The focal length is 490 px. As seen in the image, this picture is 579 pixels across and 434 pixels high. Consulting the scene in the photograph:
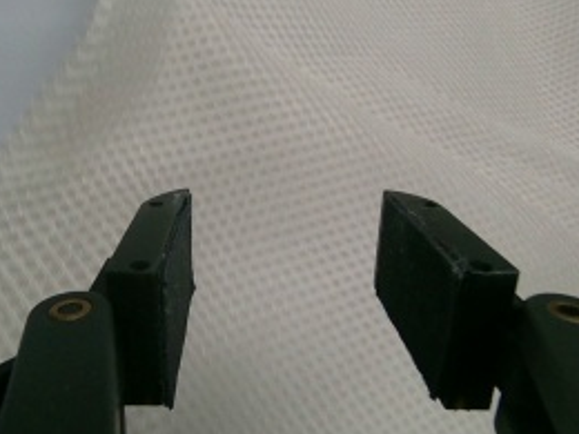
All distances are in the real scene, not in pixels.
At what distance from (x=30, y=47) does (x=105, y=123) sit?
0.129 ft

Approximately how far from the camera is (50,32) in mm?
167

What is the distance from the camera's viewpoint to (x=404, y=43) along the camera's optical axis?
23.9cm

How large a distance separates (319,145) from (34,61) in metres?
0.109

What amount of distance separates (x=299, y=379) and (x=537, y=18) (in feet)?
0.799

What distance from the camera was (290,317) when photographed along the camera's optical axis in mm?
171

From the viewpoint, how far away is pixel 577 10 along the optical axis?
303 millimetres

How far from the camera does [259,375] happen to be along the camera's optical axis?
16.0 centimetres

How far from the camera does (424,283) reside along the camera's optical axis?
8.9 cm

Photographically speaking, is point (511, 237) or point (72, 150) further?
point (511, 237)

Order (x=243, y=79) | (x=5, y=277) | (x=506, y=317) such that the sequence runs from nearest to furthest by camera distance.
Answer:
(x=506, y=317), (x=5, y=277), (x=243, y=79)

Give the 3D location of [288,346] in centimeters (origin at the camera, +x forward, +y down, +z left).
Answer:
(16.7, 4.5, 0.1)

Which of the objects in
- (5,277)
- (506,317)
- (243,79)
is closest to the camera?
(506,317)

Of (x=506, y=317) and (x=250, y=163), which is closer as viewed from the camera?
(x=506, y=317)

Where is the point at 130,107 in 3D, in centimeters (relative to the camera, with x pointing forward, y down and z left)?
(16.8, -3.9, 5.7)

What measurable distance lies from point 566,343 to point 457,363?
1.7cm

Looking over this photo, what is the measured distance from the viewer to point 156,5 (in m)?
0.182

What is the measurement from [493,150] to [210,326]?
16.0 cm

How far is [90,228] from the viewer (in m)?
0.150

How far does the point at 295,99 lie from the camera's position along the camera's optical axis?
0.193m

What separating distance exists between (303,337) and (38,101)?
0.122 meters

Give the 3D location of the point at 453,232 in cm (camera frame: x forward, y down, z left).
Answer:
(9.0, 0.3, -2.9)
